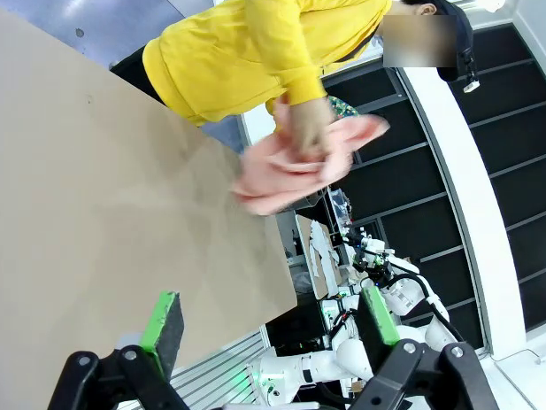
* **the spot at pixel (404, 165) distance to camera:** 14.7 ft
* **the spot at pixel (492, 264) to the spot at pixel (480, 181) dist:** 3.8 ft
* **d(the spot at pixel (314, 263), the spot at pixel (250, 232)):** 4.1 ft
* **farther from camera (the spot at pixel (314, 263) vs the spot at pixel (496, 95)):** the spot at pixel (496, 95)
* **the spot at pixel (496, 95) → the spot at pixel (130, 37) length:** 15.6 ft
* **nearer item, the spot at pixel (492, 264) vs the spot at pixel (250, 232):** the spot at pixel (250, 232)
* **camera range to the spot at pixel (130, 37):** 7.1 ft
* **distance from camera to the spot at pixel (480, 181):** 12.6 ft
